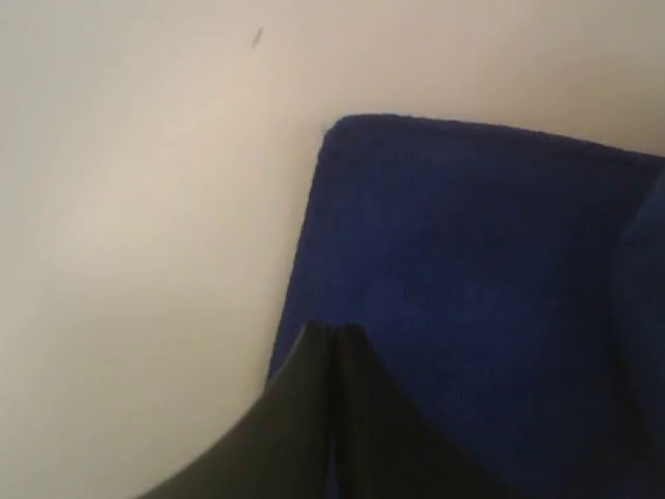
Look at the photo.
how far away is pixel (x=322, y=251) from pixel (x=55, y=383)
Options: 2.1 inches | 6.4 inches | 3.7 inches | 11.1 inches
3.7 inches
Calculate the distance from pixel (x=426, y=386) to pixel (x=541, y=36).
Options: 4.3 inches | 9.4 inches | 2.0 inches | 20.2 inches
4.3 inches
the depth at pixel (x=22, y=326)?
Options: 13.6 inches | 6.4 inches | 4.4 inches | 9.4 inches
6.4 inches
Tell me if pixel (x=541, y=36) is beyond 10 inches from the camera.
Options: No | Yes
No
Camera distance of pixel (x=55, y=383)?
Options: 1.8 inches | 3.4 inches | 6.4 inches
6.4 inches
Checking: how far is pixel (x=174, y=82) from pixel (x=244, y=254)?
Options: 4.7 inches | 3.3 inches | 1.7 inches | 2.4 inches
2.4 inches
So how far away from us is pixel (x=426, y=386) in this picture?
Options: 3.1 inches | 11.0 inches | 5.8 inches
5.8 inches
